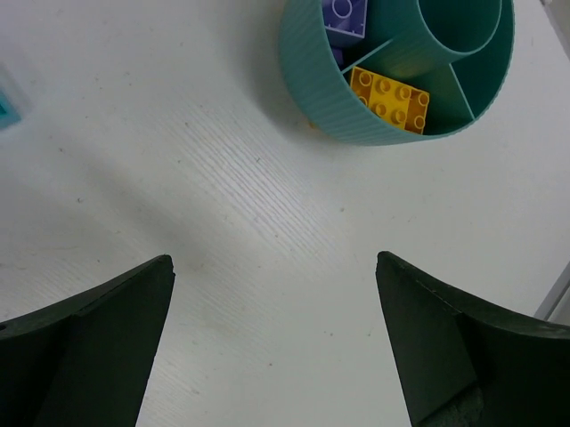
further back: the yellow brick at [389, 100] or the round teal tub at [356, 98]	the yellow brick
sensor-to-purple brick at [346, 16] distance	20.7 cm
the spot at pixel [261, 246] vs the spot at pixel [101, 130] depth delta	4.8 cm
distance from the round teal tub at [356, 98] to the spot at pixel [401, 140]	4.8 cm
